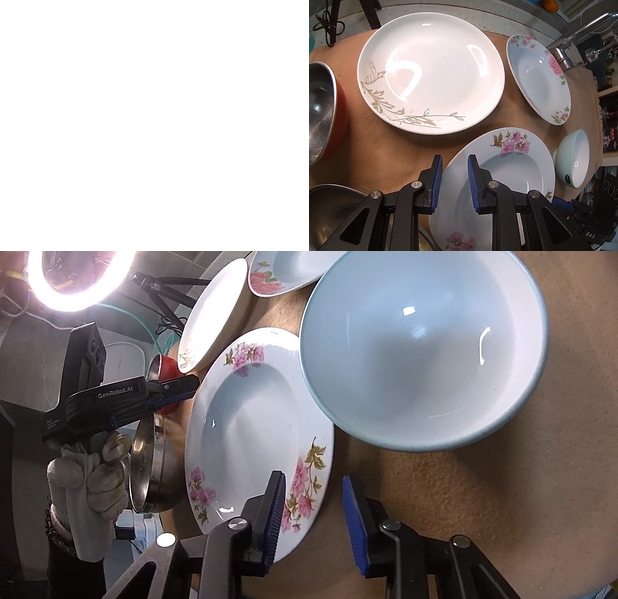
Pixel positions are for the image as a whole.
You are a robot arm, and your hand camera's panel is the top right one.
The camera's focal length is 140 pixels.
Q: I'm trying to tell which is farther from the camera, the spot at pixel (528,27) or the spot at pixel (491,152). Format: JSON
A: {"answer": "spot at pixel (528,27)"}
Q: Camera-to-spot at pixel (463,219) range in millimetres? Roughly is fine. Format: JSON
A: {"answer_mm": 135}
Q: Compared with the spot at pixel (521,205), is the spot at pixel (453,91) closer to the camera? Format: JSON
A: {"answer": false}
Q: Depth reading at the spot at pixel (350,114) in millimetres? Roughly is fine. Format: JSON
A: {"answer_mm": 119}
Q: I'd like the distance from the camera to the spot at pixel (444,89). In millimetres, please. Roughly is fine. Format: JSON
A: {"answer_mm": 159}
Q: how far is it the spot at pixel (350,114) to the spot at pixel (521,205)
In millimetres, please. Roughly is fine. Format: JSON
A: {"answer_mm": 186}
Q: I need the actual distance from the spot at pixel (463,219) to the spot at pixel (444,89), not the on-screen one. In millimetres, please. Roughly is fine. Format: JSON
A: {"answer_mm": 158}
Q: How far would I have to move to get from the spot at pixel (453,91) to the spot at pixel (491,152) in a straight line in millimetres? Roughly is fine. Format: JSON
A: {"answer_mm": 84}
